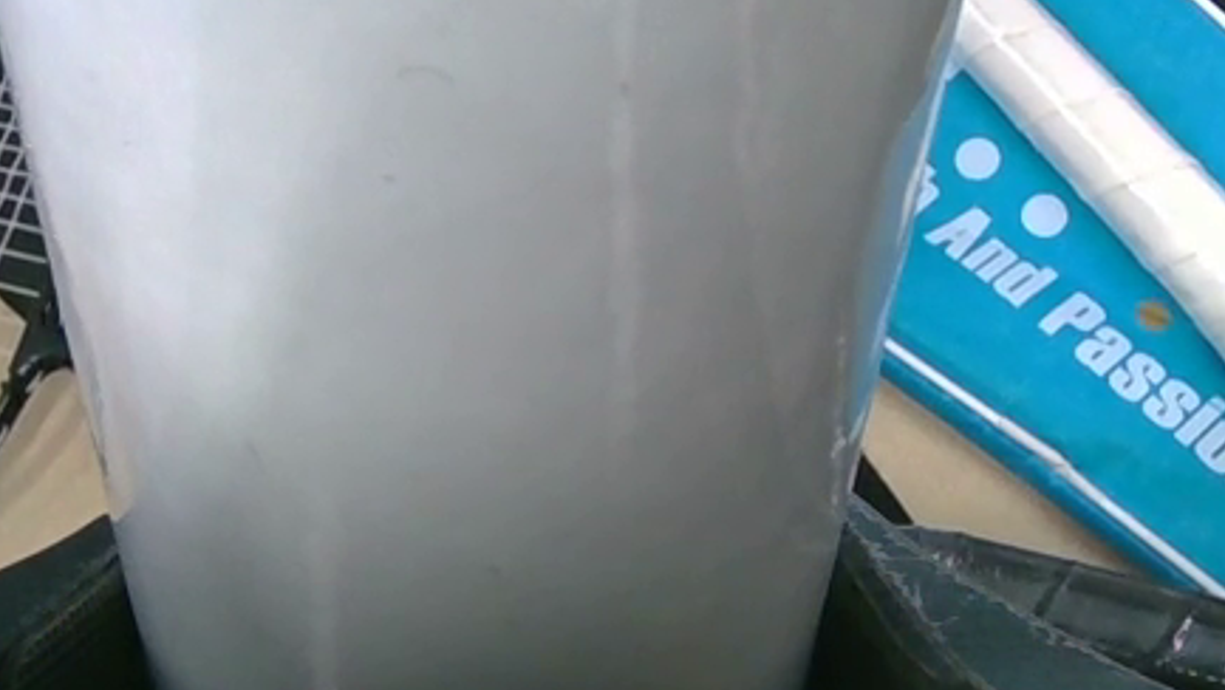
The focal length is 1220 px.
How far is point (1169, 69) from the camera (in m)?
0.33
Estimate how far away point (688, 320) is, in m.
0.07
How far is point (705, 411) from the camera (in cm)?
7.1
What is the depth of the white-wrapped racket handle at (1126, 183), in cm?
30.2
